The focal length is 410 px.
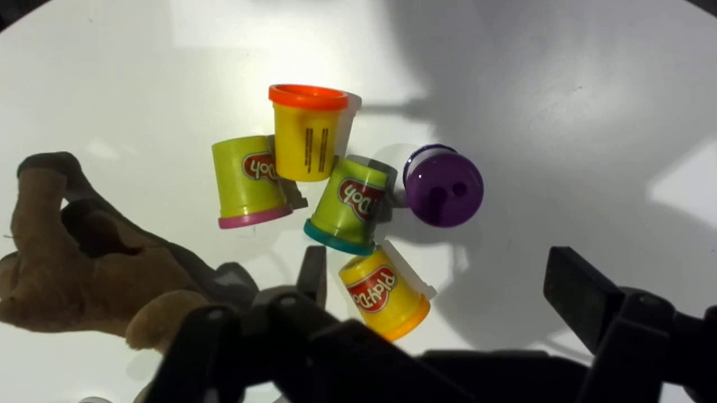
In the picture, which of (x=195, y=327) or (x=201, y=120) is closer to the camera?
(x=195, y=327)

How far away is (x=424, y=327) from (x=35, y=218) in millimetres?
284

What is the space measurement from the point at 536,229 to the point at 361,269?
5.29 inches

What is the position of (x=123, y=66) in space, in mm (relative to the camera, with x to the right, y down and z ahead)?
(-167, -97, 289)

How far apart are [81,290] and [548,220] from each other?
1.035 feet

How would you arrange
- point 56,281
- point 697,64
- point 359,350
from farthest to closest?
point 697,64, point 56,281, point 359,350

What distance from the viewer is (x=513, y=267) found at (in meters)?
0.313

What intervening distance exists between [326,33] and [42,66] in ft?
0.671

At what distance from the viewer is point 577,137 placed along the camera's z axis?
0.286 meters

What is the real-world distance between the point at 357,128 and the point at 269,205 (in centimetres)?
8.2

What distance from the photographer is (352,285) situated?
0.928 feet

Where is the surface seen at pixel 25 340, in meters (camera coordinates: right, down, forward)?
(-0.286, 0.117, 0.351)

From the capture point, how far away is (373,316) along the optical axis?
0.920ft

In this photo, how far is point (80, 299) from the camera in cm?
25.0

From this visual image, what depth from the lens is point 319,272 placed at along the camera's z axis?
13.3 centimetres

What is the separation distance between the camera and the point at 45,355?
13.91 inches

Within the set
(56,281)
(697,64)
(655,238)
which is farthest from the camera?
(655,238)

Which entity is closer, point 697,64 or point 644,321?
point 644,321

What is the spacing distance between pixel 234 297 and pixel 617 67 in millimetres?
323

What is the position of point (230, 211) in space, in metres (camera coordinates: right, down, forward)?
(-0.084, 0.005, 0.265)

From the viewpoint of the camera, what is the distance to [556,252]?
15.3cm

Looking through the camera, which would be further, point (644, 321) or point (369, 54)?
point (369, 54)

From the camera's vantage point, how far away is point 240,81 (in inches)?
11.31
